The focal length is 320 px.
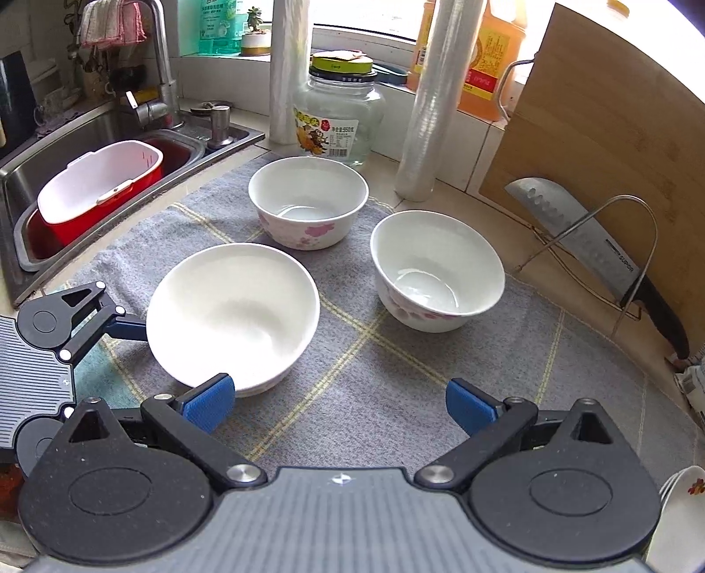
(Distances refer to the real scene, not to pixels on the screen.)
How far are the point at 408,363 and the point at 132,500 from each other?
0.739 ft

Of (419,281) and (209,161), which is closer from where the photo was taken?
(419,281)

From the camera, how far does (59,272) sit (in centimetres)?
26.7

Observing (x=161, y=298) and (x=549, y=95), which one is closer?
(x=161, y=298)

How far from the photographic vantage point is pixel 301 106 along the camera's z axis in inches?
13.66

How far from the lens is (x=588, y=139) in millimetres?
228

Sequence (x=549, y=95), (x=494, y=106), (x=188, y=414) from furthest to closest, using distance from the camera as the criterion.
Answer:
(x=494, y=106) → (x=549, y=95) → (x=188, y=414)

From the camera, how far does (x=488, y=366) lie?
0.251 metres

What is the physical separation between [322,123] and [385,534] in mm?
390

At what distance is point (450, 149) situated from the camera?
38.9cm

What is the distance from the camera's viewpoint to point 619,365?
10.30 inches

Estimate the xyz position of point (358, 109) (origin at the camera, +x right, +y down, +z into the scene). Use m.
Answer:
(0.020, -0.223, 0.339)

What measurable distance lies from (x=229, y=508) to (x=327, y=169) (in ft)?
1.073

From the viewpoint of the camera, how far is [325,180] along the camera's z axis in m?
0.327

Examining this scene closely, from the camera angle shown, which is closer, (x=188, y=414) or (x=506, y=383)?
(x=188, y=414)

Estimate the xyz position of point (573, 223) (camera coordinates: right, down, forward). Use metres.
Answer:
(0.233, -0.077, 0.266)

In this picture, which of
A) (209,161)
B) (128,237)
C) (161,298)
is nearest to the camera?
(161,298)

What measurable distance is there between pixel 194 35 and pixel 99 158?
0.361 m

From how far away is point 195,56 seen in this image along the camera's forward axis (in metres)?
0.510

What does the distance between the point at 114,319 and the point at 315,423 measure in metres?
0.158

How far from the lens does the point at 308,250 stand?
0.301 metres

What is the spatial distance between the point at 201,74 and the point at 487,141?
0.587m

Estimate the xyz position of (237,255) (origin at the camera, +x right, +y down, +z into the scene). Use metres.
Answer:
(-0.075, -0.032, 0.229)
